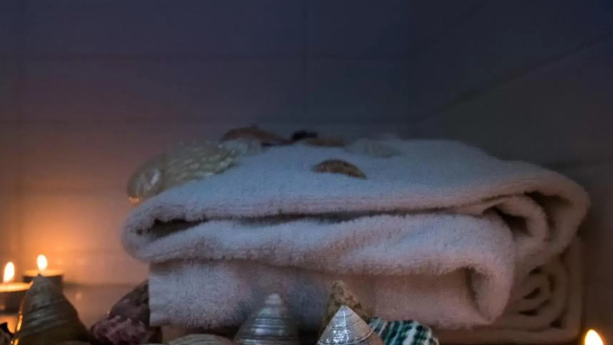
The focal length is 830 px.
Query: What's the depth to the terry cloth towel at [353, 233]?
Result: 35.2 centimetres, roughly.
